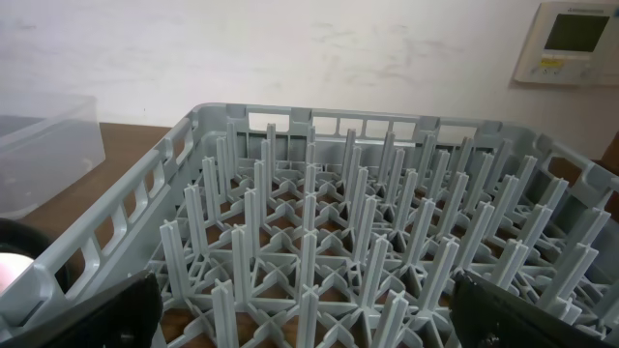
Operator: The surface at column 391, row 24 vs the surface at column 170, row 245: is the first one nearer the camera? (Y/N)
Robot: N
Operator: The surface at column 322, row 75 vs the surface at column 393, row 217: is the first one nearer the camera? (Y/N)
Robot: N
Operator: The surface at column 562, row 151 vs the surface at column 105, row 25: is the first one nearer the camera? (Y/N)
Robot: Y
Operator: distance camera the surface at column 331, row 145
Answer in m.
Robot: 0.478 metres
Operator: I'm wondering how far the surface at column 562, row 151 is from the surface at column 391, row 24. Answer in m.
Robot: 0.310 metres
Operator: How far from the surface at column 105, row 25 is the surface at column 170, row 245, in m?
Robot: 0.502 metres
